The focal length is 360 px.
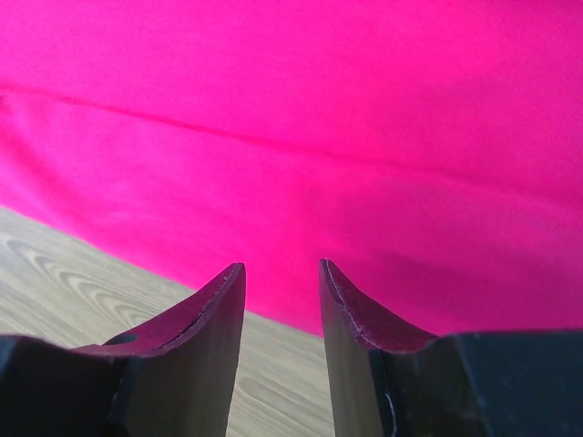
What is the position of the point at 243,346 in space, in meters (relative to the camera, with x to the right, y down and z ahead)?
(-0.032, 0.080, 0.231)

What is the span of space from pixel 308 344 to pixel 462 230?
108 millimetres

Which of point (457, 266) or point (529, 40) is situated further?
point (457, 266)

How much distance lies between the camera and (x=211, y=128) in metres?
0.199

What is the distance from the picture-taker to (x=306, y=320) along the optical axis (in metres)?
0.199

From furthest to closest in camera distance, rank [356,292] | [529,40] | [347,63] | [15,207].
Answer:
1. [15,207]
2. [347,63]
3. [529,40]
4. [356,292]

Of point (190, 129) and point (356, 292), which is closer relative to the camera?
point (356, 292)

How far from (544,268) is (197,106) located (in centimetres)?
18.6

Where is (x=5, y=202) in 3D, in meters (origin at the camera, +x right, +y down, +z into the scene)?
(-0.230, -0.015, 0.284)

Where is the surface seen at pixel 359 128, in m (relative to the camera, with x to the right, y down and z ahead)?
(0.031, -0.043, 0.168)

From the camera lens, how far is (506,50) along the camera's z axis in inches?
5.44

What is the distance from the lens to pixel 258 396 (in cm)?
23.6

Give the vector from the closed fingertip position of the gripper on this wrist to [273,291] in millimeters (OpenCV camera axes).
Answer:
(-6, 20, 52)

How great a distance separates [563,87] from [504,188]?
0.042 m

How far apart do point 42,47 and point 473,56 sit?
0.853 feet

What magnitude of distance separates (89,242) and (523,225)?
10.14 inches

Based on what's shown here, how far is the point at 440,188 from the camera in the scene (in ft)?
0.526

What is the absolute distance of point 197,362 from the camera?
0.077 meters

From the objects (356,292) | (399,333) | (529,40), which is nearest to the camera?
(399,333)

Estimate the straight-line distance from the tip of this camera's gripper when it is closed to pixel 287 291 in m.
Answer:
0.053

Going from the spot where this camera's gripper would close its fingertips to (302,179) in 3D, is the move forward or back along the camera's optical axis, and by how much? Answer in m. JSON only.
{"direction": "forward", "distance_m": 0.035}

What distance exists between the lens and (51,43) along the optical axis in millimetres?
231

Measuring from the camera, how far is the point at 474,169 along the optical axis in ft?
0.505

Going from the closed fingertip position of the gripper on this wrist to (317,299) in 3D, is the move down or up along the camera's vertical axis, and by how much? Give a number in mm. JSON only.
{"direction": "down", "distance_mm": 23}

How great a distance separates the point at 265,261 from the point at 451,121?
0.380 feet

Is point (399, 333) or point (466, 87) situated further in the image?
point (466, 87)

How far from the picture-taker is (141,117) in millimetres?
216
